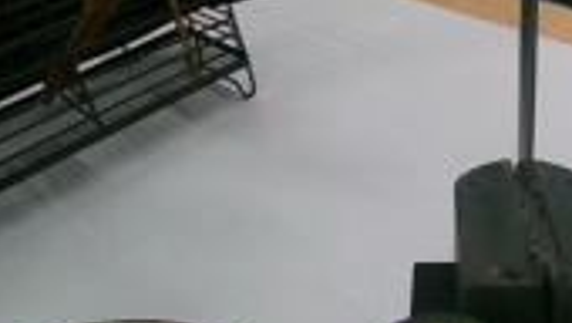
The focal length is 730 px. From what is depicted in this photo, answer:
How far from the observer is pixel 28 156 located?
0.463m

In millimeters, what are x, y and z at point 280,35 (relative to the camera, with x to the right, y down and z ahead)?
(-1, -94, 564)

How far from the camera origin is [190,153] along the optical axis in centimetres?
45.4

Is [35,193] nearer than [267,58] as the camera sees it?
Yes

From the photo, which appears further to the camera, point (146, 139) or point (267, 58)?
point (267, 58)

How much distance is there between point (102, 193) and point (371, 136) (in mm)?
152

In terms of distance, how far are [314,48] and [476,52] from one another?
0.389 ft

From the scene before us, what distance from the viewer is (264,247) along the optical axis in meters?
0.366

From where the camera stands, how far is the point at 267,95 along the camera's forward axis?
49.1 cm

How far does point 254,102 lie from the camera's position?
19.23 inches

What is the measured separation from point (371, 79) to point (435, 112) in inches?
2.53

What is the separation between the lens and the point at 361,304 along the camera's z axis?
31.9 cm

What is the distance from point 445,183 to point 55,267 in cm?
19.8

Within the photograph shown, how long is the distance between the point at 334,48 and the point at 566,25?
17.6cm

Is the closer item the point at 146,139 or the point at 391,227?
the point at 391,227

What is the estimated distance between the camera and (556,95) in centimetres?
41.7

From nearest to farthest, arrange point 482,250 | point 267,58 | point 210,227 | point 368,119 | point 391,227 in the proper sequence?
point 482,250
point 391,227
point 210,227
point 368,119
point 267,58

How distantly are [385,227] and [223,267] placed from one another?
7.9 centimetres

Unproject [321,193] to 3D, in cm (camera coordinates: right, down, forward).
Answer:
(2.0, 1.7, 39.1)

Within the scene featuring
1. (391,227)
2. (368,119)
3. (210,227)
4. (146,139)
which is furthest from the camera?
(146,139)

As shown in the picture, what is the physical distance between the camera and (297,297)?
13.06 inches

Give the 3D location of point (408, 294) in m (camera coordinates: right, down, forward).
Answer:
(0.054, 0.058, 0.316)

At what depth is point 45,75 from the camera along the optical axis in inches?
18.99
